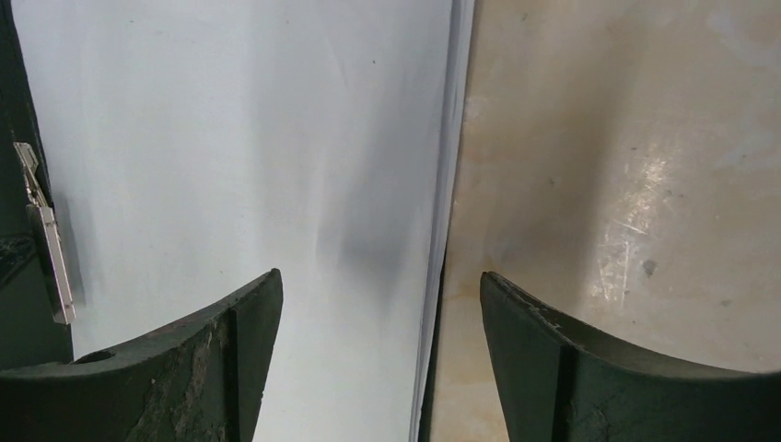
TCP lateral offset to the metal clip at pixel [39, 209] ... Left: 7 in
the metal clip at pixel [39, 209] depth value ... 8 in
